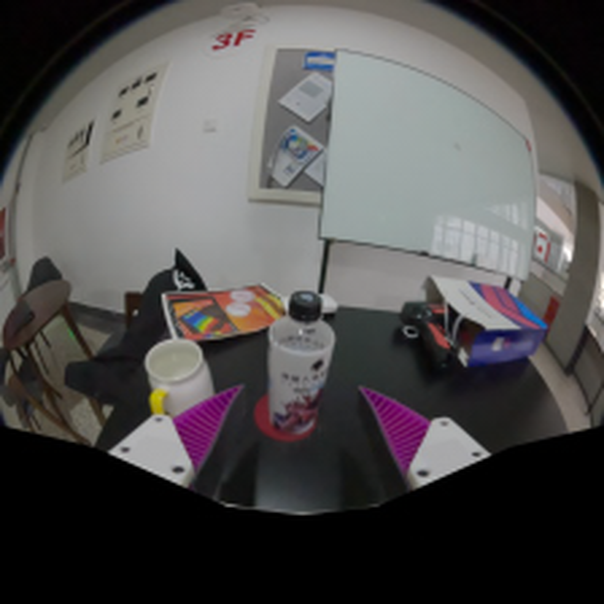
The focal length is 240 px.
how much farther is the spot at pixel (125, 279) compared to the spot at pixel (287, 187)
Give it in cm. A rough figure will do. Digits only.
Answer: 29
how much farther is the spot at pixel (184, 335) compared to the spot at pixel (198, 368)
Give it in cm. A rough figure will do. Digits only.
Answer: 16
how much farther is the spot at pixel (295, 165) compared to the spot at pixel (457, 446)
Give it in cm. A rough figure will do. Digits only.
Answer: 100
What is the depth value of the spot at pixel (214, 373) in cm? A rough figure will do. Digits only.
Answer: 36
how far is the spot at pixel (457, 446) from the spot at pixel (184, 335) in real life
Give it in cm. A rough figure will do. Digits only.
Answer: 46
